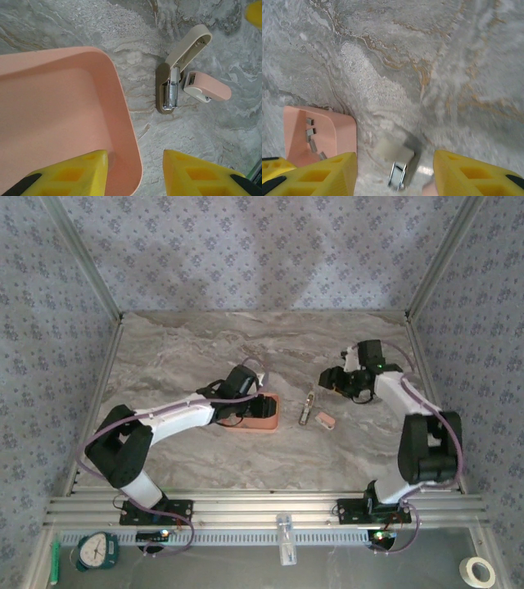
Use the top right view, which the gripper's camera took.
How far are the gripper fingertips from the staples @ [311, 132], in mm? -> 297 mm.
